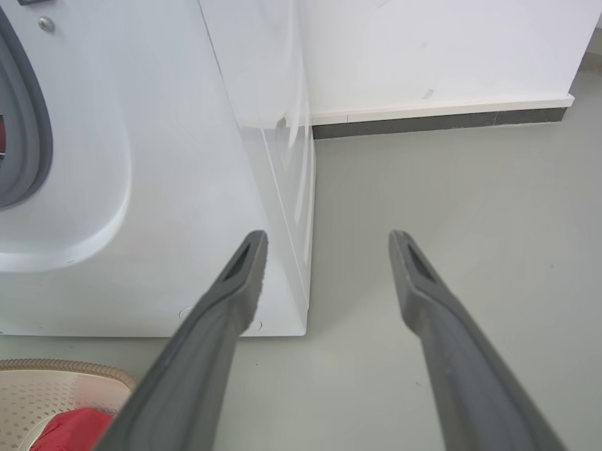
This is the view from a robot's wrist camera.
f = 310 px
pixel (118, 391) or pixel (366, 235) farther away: pixel (366, 235)
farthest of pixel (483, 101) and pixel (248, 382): pixel (483, 101)
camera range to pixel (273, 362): 19.3 inches
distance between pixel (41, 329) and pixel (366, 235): 23.2 inches
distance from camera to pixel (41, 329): 20.5 inches
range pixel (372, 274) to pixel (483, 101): 22.2 inches
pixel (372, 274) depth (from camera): 22.3 inches
